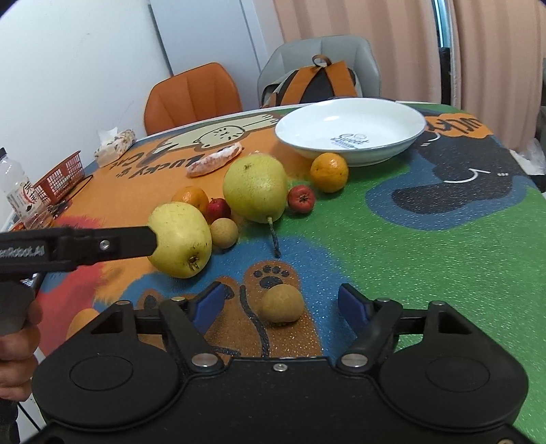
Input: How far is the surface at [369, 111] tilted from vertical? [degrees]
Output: 52°.
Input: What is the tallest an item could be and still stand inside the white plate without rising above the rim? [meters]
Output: 0.033 m.
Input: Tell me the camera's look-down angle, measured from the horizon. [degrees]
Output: 39°.
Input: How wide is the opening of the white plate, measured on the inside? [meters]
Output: 0.192 m.
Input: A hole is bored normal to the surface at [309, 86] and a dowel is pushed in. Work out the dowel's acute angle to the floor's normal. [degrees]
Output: 34°.
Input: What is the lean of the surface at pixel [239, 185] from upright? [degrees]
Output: 43°.
